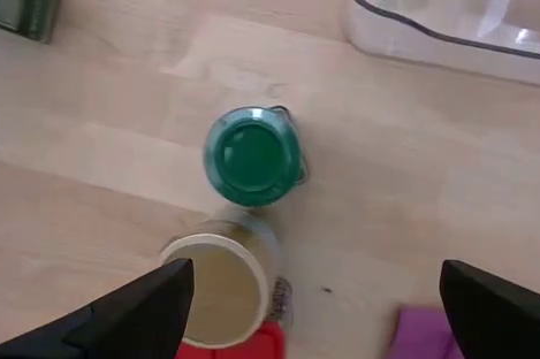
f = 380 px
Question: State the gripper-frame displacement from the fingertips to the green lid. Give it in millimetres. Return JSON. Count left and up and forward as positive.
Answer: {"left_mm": 23, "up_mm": 17, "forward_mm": 65}

